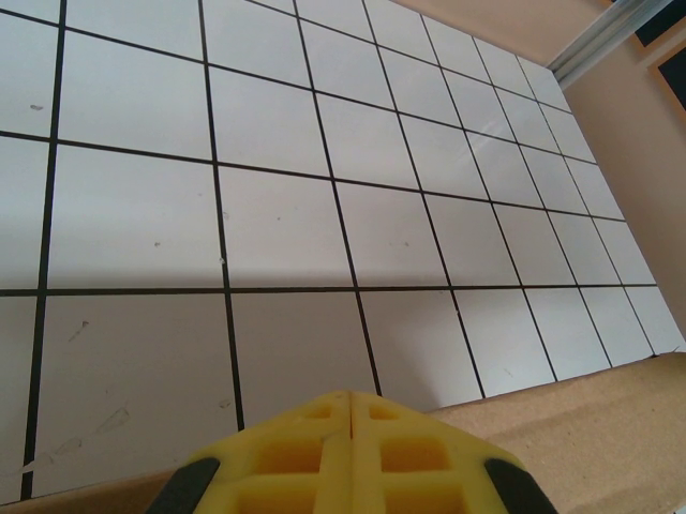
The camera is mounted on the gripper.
(1) Verify: the flap-edged paper box at x=600, y=428 has smaller depth from the camera than point x=108, y=356. (yes/no)
Solution: no
(2) I wonder if point x=28, y=244 is further away from the camera than point x=560, y=339. (yes/no)
Solution: no
(3) Which lies at a shorter distance from the camera: point x=432, y=176 or point x=153, y=23?
Solution: point x=153, y=23
(4) Does point x=207, y=315 sit beyond the 49cm mark from the camera? (yes/no)
Solution: no
(5) In this picture, how far from the camera is point x=29, y=411?
Solution: about 20.1cm
